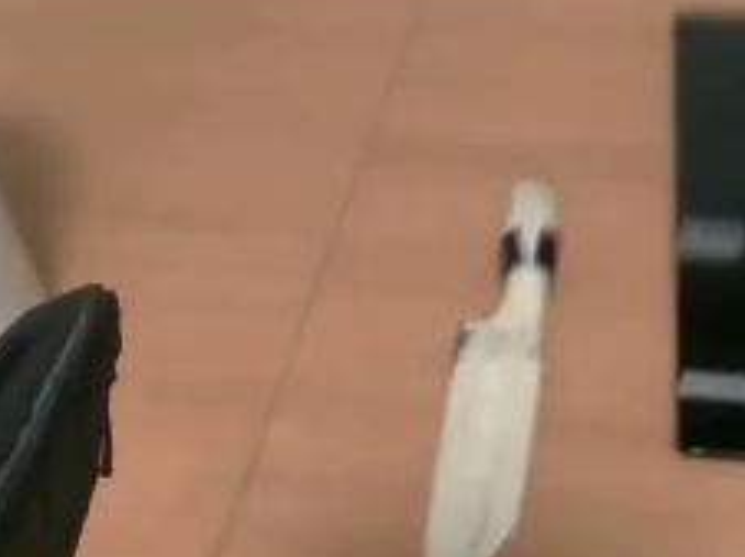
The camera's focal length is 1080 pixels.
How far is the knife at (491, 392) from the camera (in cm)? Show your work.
Physical size ≈ 4.3 cm
Opposite edges: (449, 385), (536, 400)
Size in the image = √((536 − 449)² + (400 − 385)²) = 88 px
Distance from the camera = focal length × physical size ÷ size in the image = 1080 × 4.3 ÷ 88 = 52.8 cm
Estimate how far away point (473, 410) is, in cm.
52.1
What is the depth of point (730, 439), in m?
0.518
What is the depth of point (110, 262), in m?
0.616
